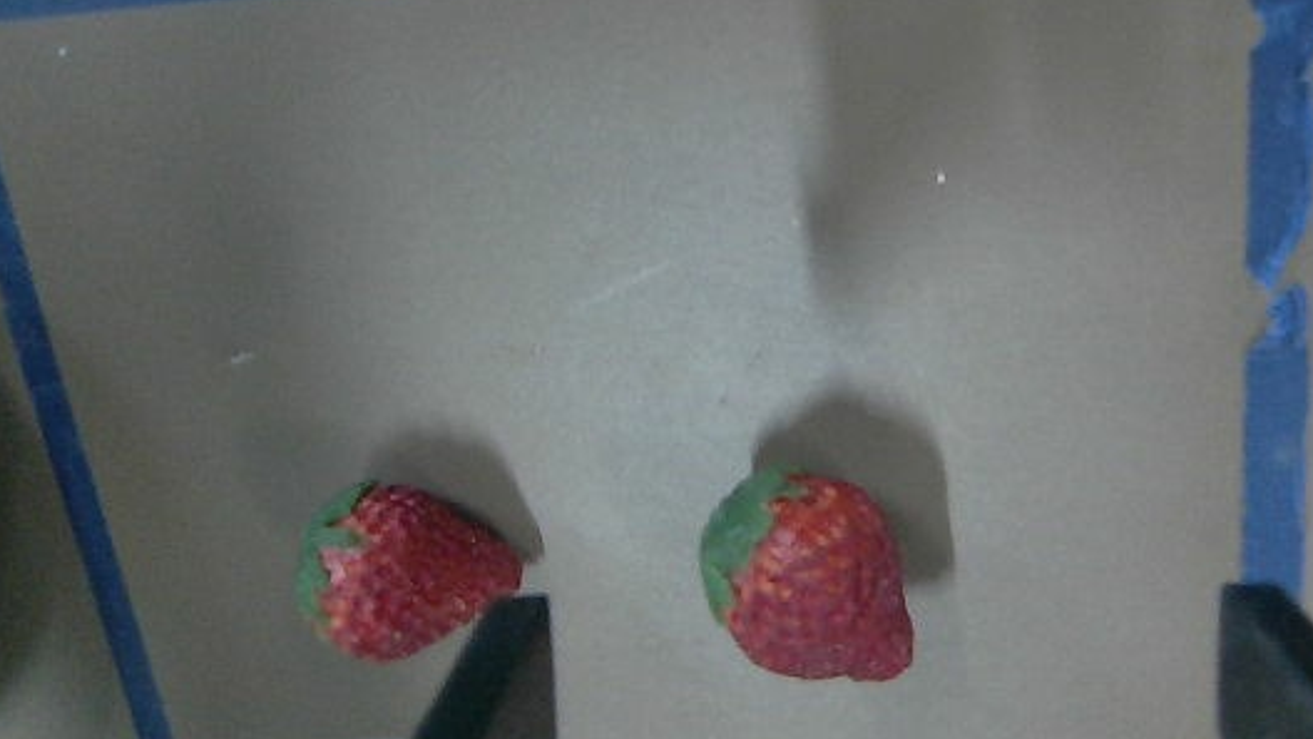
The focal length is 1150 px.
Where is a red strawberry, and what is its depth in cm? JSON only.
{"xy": [801, 576], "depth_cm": 18.0}
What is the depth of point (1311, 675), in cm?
11.9
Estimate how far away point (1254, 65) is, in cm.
16.4
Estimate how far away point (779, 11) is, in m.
0.177
